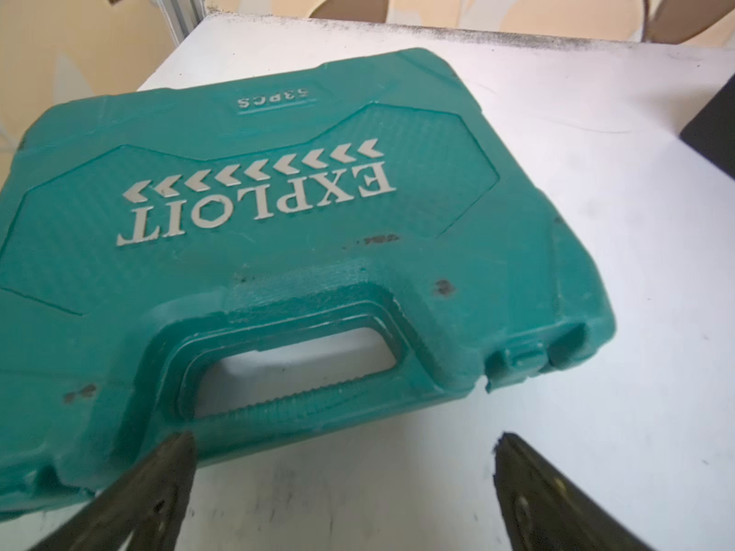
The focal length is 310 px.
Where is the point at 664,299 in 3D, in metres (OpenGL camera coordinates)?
(0.159, -0.012, -0.179)

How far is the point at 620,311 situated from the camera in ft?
0.57

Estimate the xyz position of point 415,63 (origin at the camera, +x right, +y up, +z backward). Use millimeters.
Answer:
(30, 131, -206)

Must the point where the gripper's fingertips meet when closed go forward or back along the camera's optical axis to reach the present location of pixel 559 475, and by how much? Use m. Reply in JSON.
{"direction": "back", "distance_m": 0.017}

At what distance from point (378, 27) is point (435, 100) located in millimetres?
239

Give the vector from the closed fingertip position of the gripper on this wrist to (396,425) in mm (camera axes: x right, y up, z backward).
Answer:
(20, -14, -46)

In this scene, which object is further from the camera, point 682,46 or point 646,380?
point 682,46

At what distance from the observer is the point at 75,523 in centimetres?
5.7

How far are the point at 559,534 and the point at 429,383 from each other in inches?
1.85

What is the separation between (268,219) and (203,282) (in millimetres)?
36

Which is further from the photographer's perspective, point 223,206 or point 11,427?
point 223,206

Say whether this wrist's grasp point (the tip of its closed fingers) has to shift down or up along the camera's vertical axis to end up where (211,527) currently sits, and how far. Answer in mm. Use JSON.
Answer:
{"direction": "down", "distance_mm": 44}

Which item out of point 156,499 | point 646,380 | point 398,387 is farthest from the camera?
point 646,380

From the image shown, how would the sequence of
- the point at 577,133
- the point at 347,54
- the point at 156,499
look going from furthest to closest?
the point at 347,54, the point at 577,133, the point at 156,499

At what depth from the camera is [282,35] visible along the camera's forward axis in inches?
13.54

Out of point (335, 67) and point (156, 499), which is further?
point (335, 67)

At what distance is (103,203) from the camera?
0.13m

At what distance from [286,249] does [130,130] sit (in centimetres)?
12.7

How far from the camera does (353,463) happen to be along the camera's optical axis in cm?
13.3

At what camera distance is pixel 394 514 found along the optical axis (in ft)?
0.41

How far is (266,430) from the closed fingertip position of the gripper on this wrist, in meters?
0.03

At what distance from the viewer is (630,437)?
143mm

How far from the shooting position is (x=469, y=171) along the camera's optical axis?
5.91 inches

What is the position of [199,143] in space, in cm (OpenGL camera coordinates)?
(-9.0, 6.6, -15.7)

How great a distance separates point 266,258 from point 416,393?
7.3 centimetres

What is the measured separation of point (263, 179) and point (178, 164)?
0.156 feet

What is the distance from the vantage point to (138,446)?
97 millimetres
